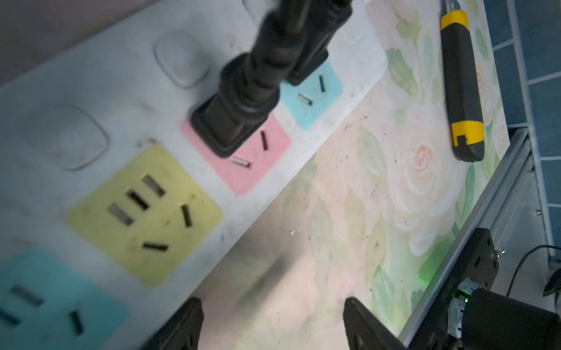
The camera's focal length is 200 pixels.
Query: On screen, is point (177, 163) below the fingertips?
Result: No
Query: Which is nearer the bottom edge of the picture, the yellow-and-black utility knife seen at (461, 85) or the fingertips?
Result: The fingertips
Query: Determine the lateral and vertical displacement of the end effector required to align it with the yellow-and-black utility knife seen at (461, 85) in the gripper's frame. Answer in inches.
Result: 7.2 inches right, 3.4 inches up
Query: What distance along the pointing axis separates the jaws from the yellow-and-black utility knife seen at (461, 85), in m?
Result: Around 0.151 metres
